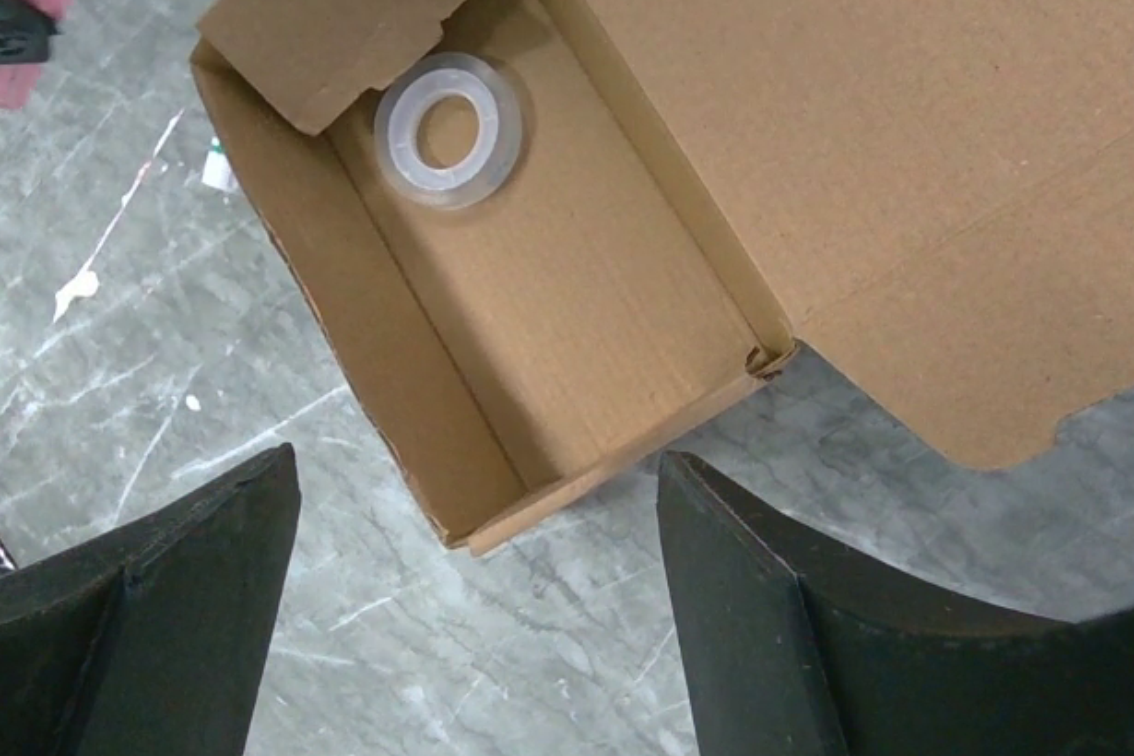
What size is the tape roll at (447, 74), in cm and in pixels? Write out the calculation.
Real size ≈ 5.2 cm
Edge pixels: (448, 54), (448, 209)
Size in pixels = 209 − 54 = 155 px
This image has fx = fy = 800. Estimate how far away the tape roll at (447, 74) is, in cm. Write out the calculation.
Distance from the camera = focal length × real size / size in pixels = 800 × 5.2 / 155 = 26.8 cm
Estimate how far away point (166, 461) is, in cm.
32.9
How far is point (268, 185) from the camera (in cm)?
24.5
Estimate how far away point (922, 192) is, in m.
0.166
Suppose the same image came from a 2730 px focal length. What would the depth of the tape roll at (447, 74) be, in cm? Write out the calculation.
Distance from the camera = focal length × real size / size in pixels = 2730 × 5.2 / 155 = 91.6 cm
